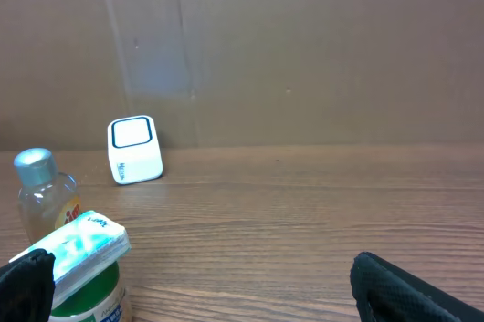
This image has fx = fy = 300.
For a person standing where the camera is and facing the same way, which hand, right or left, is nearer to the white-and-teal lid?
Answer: left
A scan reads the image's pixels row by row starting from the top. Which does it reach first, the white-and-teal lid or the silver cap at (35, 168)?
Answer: the silver cap
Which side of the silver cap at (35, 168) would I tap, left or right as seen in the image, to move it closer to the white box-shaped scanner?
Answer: left
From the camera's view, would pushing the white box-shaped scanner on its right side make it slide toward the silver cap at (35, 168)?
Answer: yes
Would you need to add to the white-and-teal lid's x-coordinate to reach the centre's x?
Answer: yes
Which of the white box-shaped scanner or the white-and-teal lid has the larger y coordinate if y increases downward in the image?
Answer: the white-and-teal lid
